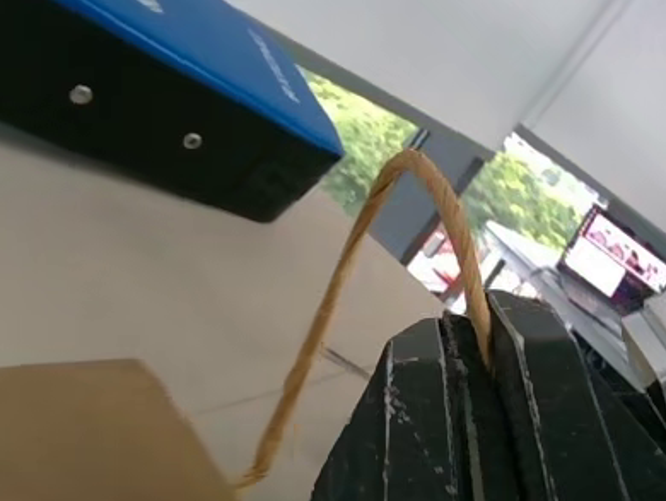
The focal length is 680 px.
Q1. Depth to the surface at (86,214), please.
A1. 44.0 cm

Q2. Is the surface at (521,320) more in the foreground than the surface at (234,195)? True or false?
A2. true

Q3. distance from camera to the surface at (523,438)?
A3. 6.1 cm

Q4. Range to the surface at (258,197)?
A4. 57.5 cm

